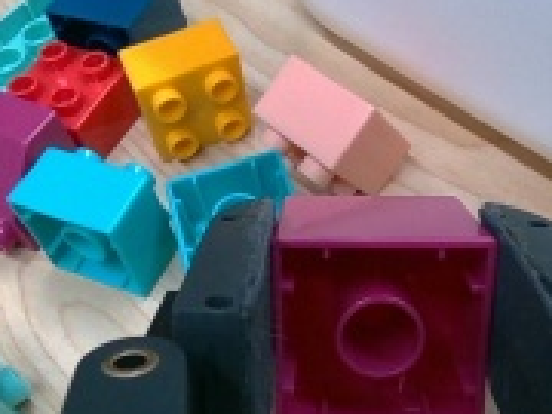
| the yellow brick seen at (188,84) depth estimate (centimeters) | 20 |
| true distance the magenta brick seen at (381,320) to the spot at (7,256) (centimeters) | 14 |
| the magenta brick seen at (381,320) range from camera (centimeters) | 10 |
